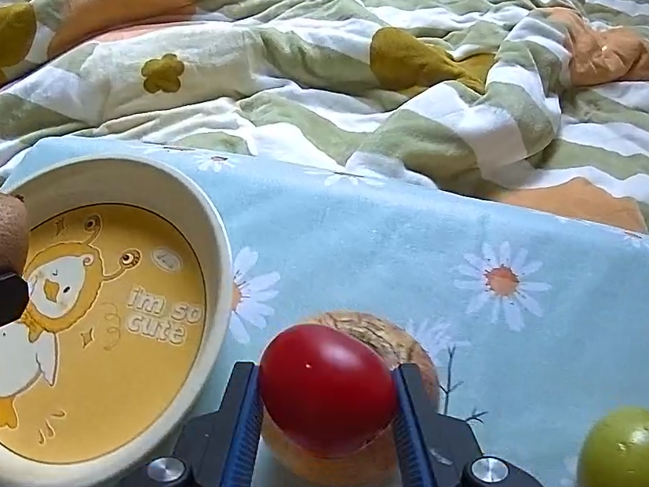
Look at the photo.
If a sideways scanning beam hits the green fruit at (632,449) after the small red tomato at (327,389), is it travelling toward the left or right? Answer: right
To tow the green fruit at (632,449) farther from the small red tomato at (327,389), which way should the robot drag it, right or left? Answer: right
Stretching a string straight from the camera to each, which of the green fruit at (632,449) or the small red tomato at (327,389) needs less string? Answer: the small red tomato
